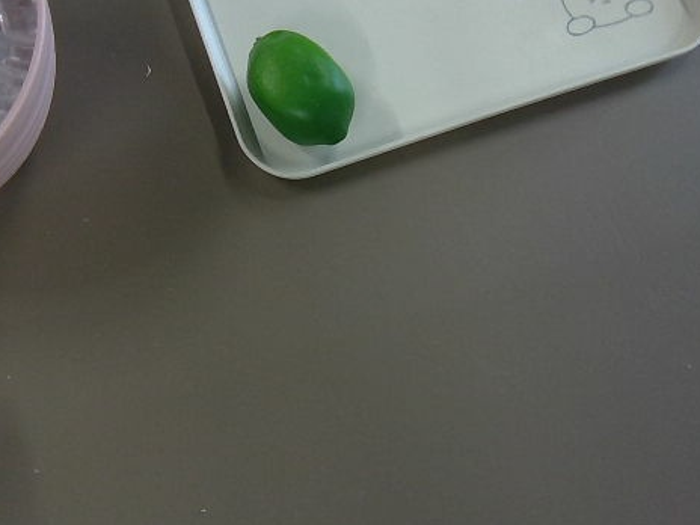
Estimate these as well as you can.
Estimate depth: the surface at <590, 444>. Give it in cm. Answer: 38.6 centimetres
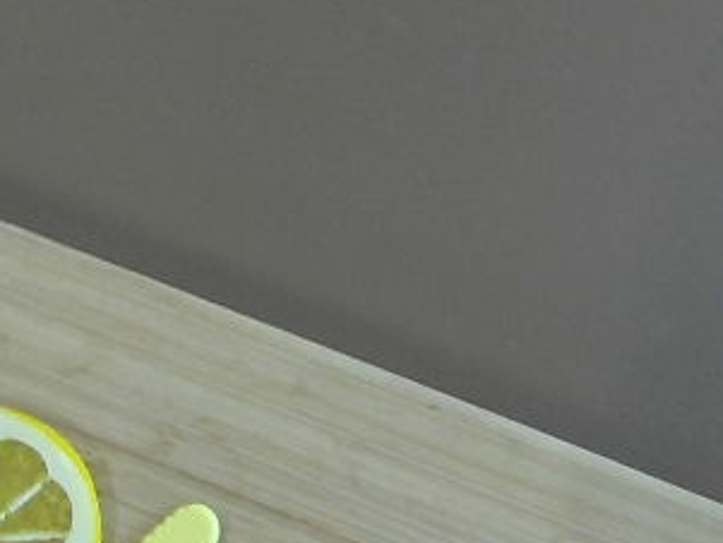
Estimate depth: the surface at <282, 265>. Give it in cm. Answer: 27.3 centimetres
